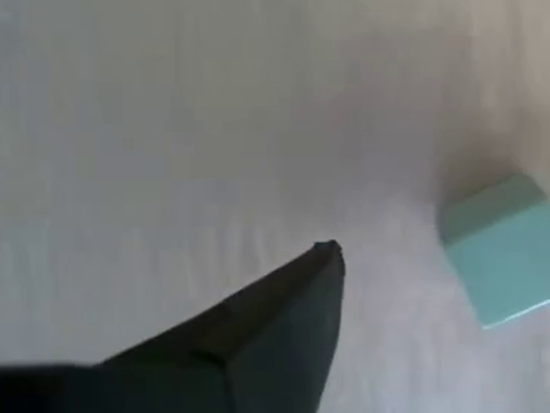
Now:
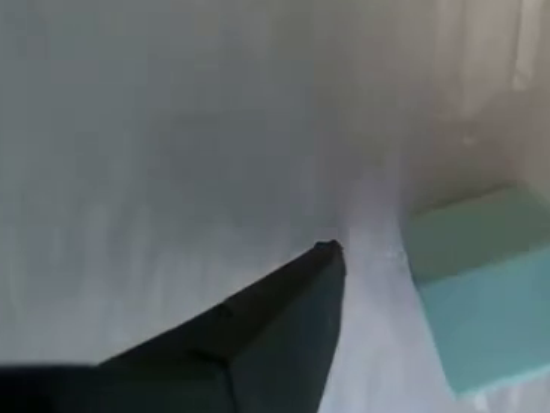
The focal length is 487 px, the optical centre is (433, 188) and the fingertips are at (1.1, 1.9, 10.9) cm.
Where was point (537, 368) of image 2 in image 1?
[543, 301]
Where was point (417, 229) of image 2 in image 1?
[446, 213]
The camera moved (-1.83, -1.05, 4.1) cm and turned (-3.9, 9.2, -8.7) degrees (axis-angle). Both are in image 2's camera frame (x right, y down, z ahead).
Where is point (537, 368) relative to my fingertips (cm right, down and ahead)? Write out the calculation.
In image 1: (543, 301)
Lens distortion: small
Corrected for the turn = (543, 301) rotated by (3.9, -9.2, 8.7) degrees = (447, 274)
Parallax in y = 274 - 368 = -94 px
Pixels from centre = 274 - 188 = 86 px
Depth = (focal length * move down - pixels from centre * move ahead) / parallax = (487 * (-1.05) - 86 * 4.1) / (-94) = (-511.35 - 352.6) / (-94) = -863.95 / (-94) = 9.2 cm
Right of the camera = (x - centre x) * depth / focal length = (537 - 433) * 9.2 / 487 = 2.0 cm
Down from the camera = (y - centre y) * depth / focal length = (368 - 188) * 9.2 / 487 = 3.4 cm
Offset = (right, down, depth) - fingertips = (2.0, 3.4, 9.2) - (1.1, 1.9, 10.9) = (0.9, 1.5, -1.7) cm
If I closed now, would that point be between the fingertips? yes
